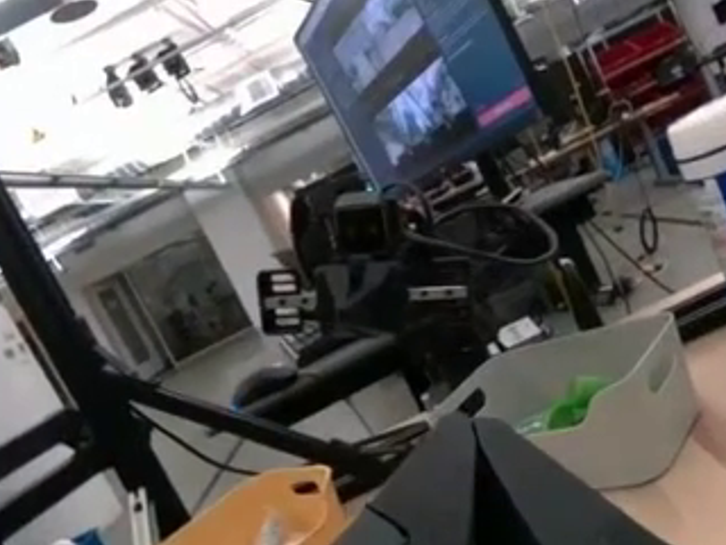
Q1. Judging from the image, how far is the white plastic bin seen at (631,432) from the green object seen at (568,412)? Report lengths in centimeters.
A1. 8.1cm.

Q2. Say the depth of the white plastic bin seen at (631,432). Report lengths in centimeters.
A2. 52.5cm.

